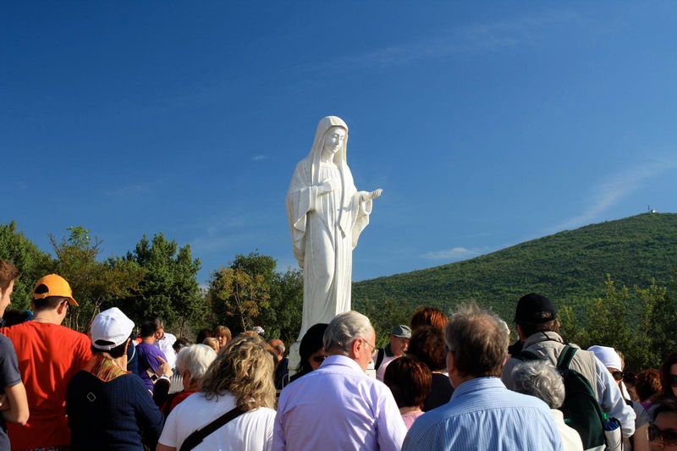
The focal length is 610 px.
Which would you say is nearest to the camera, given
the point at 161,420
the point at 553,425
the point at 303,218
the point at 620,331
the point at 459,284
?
the point at 553,425

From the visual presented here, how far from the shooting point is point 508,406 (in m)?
2.42

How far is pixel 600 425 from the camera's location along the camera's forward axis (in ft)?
11.6

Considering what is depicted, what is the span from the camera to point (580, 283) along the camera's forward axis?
63.3 metres

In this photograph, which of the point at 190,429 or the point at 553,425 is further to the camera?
the point at 190,429

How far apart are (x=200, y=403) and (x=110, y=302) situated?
45454 millimetres

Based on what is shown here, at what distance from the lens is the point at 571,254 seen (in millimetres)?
79500

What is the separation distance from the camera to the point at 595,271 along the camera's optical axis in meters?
67.1

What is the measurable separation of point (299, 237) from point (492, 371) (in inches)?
316

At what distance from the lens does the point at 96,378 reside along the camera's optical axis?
3697 millimetres

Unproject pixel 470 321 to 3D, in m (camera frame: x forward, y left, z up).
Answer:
(2.59, -0.56, -0.41)

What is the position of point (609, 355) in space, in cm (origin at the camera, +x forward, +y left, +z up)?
(635, -281, -135)

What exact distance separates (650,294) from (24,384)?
32.7 meters

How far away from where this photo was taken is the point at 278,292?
55.2 meters

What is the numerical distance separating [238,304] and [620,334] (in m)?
31.0

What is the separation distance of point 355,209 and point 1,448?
7756 mm

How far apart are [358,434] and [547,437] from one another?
3.36 feet

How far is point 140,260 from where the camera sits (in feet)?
178

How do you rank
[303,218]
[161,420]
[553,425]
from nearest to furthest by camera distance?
1. [553,425]
2. [161,420]
3. [303,218]

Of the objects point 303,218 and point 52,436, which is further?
point 303,218

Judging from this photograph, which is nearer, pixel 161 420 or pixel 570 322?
pixel 161 420

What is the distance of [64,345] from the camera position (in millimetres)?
4160

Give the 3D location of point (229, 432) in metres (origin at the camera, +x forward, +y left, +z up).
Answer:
(3.36, 0.60, -1.14)
